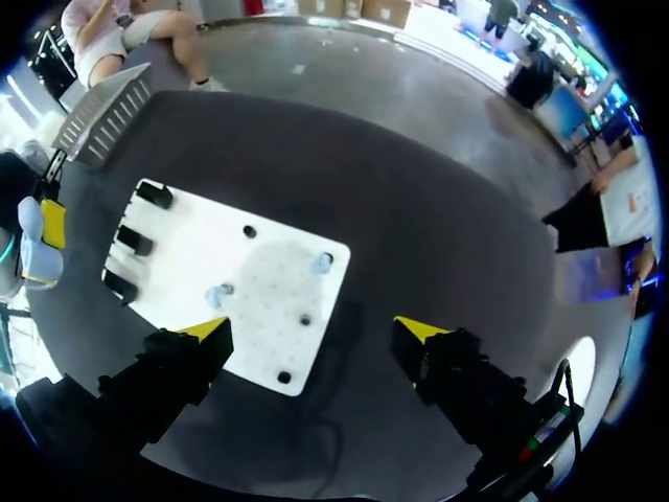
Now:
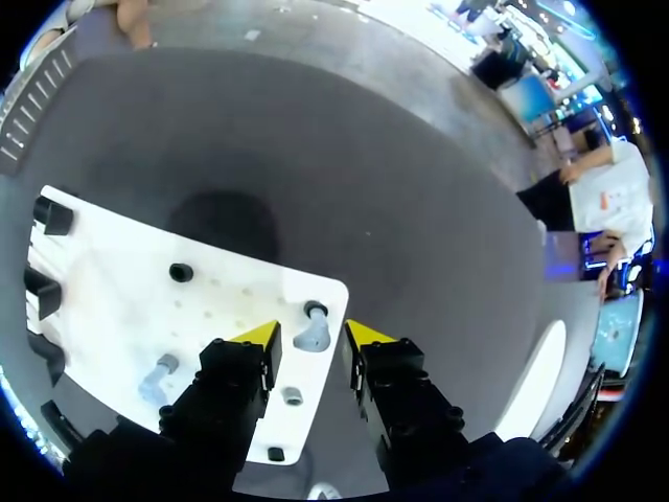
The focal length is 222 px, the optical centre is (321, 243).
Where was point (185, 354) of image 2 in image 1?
[240, 283]
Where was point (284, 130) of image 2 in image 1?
[316, 156]
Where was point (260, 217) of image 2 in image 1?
[300, 205]
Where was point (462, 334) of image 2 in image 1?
[450, 305]
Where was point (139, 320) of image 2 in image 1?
[213, 261]
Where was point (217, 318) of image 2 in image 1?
[268, 261]
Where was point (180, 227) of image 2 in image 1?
[250, 209]
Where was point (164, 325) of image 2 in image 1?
[231, 264]
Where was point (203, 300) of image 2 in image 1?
[260, 250]
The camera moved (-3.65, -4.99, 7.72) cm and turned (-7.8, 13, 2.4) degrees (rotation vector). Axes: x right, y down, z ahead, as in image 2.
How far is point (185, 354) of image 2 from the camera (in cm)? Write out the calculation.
Match in image 1: (240, 283)
Lens distortion: too large to triangulate
Depth by eye ≈ 10.2 cm
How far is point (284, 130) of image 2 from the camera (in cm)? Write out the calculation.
Match in image 1: (316, 156)
Lens distortion: too large to triangulate
Depth by eye ≈ 13.9 cm
